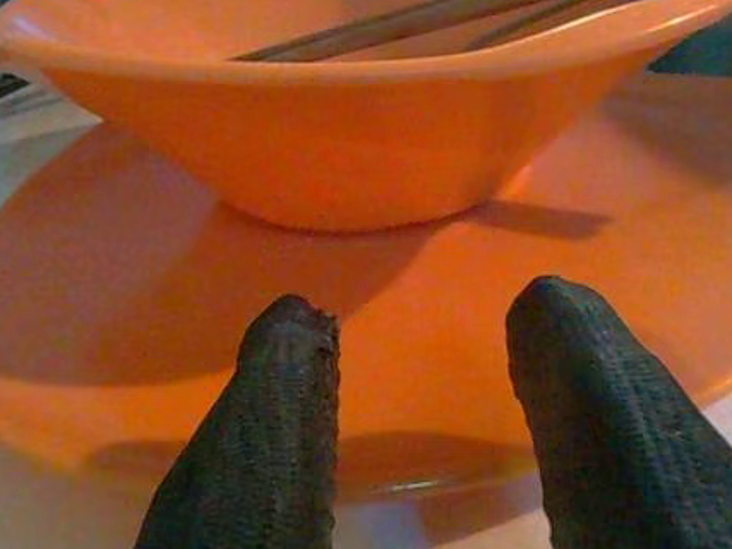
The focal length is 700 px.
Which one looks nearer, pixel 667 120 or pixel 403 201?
pixel 403 201

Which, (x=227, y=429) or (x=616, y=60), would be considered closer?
(x=227, y=429)

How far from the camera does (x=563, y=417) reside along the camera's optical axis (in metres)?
0.079

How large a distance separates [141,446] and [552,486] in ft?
0.222

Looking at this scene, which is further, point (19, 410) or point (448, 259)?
point (448, 259)

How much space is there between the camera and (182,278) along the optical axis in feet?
0.540

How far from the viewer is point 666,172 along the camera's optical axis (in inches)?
7.43

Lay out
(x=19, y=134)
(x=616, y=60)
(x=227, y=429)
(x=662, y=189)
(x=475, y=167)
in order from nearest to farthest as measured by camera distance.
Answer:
1. (x=227, y=429)
2. (x=616, y=60)
3. (x=475, y=167)
4. (x=662, y=189)
5. (x=19, y=134)

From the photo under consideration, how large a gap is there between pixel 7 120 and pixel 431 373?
0.264 m

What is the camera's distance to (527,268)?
15.9 centimetres

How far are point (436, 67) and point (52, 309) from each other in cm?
9.9

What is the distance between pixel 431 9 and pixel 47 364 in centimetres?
13.3

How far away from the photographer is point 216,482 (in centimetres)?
6.4

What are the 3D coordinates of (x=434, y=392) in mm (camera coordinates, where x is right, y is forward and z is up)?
(12, 122, -21)

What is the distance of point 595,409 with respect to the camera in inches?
2.79

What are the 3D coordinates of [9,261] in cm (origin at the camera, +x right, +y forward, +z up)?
(-8.4, 16.5, 0.3)

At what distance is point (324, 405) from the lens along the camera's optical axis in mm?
83

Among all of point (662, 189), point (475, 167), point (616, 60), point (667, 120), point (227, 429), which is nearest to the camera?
point (227, 429)

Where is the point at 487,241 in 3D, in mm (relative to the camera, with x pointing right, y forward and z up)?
(30, 169, 8)

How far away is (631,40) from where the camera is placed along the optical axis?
0.107 meters

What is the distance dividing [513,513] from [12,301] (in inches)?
4.42

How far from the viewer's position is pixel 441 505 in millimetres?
116

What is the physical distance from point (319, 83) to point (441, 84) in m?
0.018
